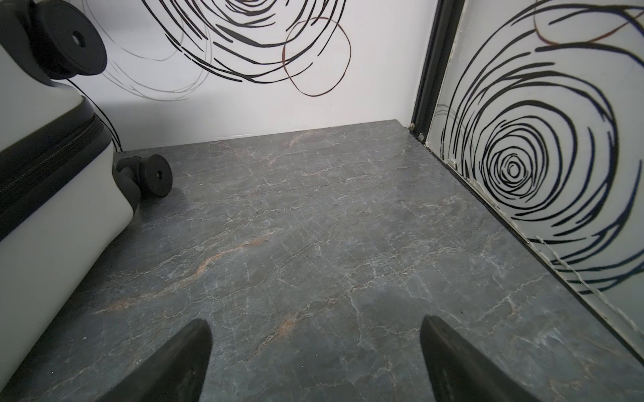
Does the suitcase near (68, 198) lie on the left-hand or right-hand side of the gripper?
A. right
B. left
B
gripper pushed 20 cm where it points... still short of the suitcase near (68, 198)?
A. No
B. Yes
A
